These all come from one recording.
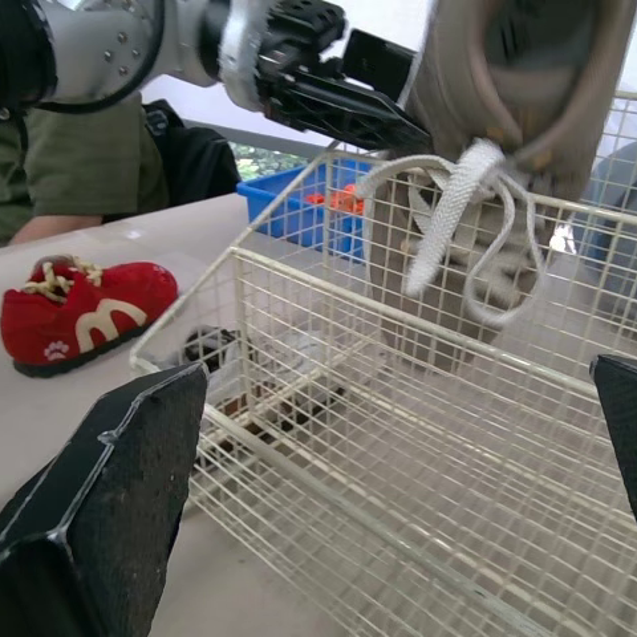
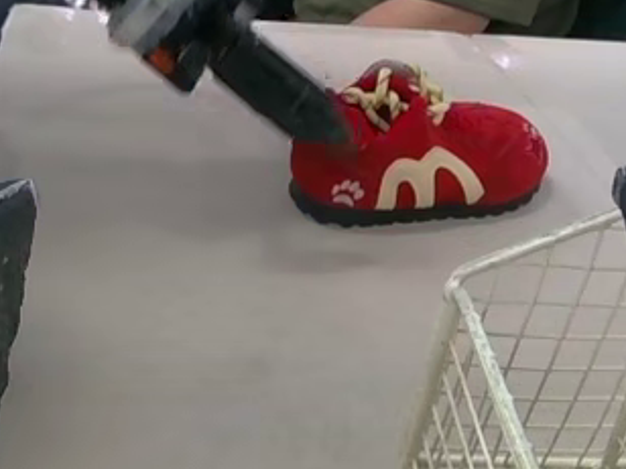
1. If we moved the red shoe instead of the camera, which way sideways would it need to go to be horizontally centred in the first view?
Right
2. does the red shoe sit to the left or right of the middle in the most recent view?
Right
